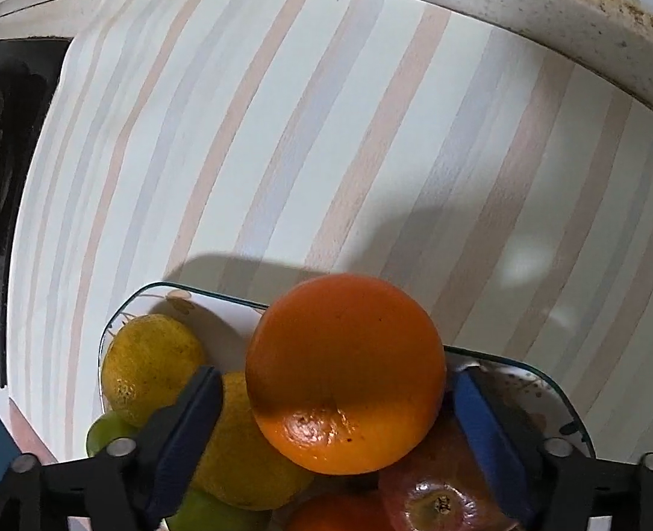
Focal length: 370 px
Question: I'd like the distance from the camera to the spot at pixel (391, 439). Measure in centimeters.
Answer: It's 9.3 cm away.

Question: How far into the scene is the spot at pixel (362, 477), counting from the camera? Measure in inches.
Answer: The spot at pixel (362, 477) sits about 6.4 in away.

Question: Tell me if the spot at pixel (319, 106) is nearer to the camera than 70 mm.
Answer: No.

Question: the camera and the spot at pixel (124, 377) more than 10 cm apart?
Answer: Yes.

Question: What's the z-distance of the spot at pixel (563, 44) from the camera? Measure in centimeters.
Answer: 12.4 cm.

